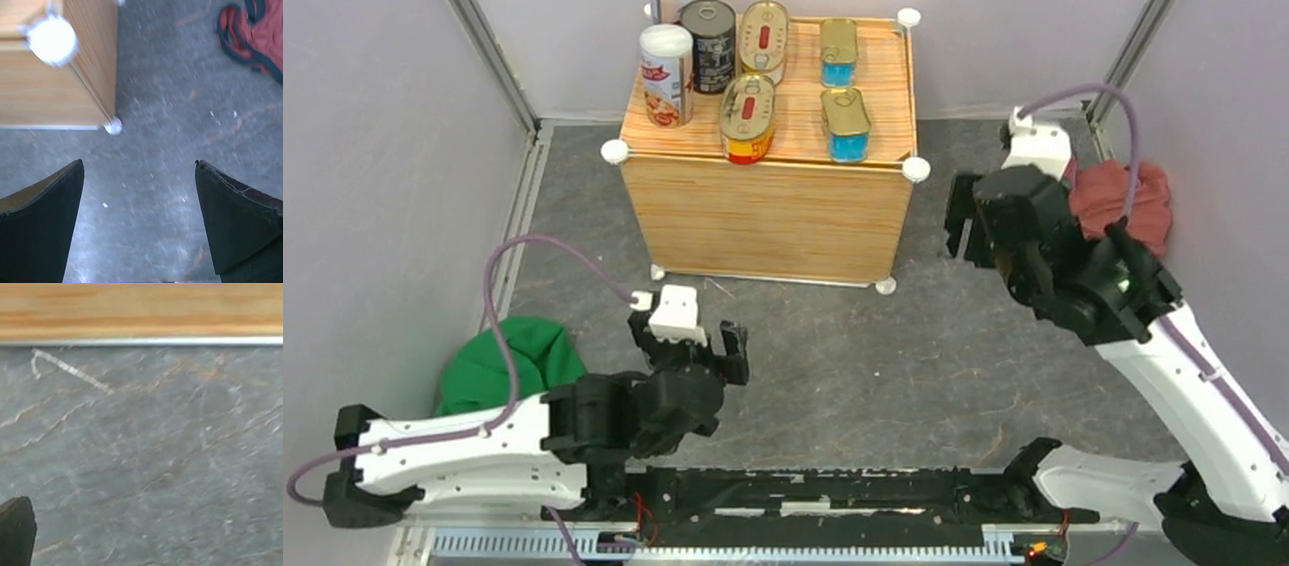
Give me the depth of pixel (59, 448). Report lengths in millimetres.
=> I'd estimate 372mm.
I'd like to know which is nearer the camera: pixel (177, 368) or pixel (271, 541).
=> That would be pixel (271, 541).
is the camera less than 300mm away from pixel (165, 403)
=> no
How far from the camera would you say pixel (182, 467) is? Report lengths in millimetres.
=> It's roughly 369mm from the lens.
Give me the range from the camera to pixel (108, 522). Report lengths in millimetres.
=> About 351mm from the camera.
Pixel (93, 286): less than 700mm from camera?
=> yes
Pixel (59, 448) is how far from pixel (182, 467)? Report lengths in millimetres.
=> Approximately 87mm.
